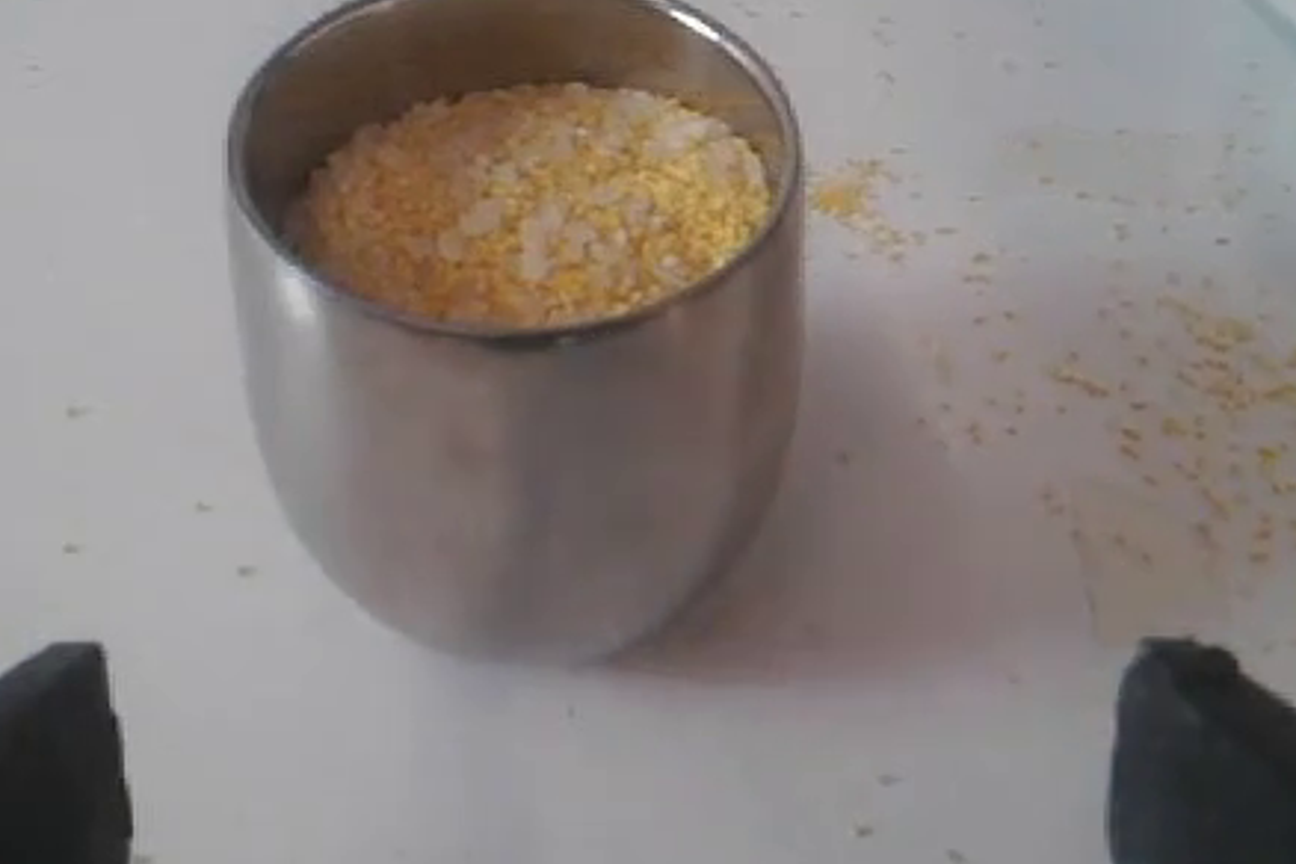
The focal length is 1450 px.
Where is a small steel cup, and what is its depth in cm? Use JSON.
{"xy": [519, 495], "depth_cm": 16.0}
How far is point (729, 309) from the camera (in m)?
0.157
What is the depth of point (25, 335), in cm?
24.5
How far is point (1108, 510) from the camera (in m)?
0.228
